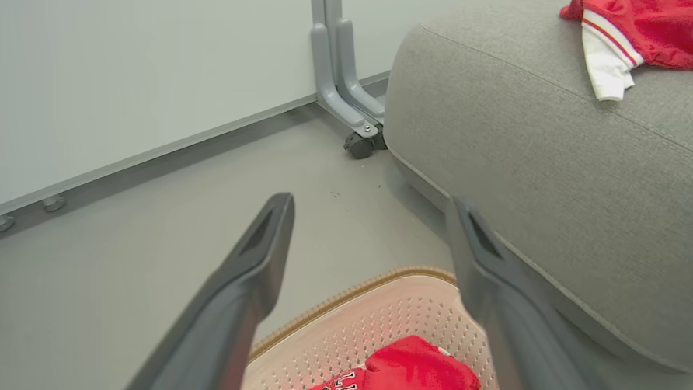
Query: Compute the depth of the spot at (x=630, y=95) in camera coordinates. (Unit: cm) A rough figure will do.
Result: 36cm
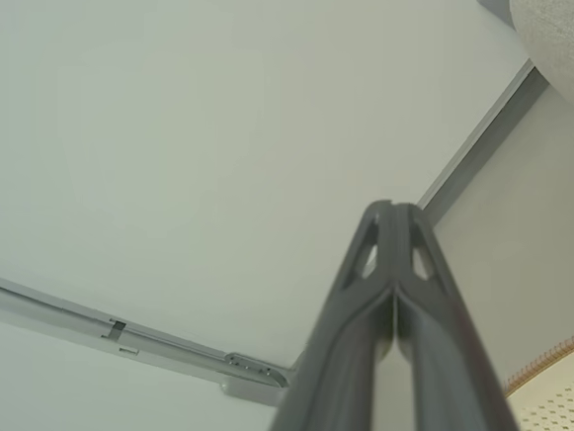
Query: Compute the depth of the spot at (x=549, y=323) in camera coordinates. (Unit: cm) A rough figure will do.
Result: 64cm
